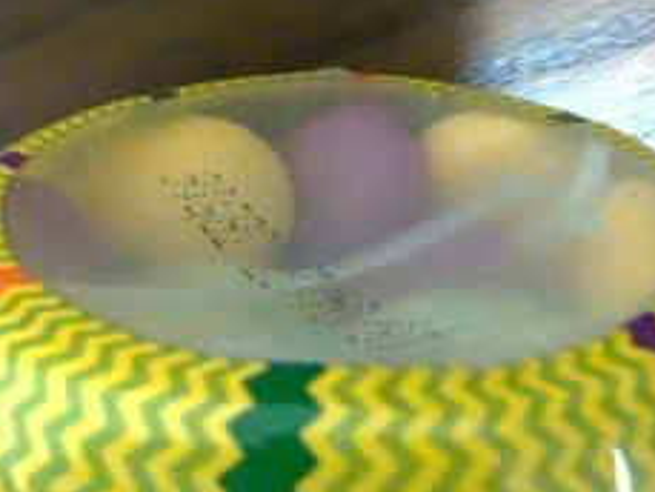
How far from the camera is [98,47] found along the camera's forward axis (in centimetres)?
9.3

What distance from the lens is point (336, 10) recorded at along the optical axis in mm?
93

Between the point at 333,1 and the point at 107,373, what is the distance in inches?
2.14

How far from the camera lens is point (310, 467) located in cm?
4.6

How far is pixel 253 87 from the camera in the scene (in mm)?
88

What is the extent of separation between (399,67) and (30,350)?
0.183 feet

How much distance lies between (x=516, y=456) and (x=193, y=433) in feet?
0.052

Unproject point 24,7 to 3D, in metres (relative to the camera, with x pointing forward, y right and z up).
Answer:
(0.091, -0.031, 0.024)

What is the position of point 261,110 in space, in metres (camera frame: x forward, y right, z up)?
(0.083, -0.006, 0.012)

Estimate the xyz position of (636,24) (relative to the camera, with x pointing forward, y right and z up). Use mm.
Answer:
(95, 32, 23)

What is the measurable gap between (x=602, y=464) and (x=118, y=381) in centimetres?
2.5

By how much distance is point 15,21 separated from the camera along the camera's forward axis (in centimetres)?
9.2

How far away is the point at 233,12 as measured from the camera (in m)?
0.092

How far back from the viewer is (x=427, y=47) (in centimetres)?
9.5

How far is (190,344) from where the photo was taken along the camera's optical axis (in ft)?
0.167

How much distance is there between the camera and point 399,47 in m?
0.095
